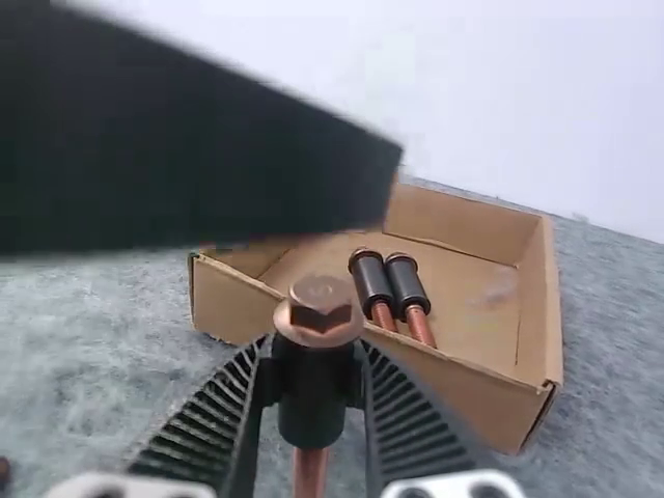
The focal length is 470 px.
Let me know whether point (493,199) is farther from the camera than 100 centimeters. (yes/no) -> no
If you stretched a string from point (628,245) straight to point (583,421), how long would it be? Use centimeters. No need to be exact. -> 23
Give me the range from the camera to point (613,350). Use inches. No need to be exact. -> 10
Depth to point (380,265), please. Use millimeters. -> 265
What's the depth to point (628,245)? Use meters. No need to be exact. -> 0.38
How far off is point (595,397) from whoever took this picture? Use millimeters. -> 222
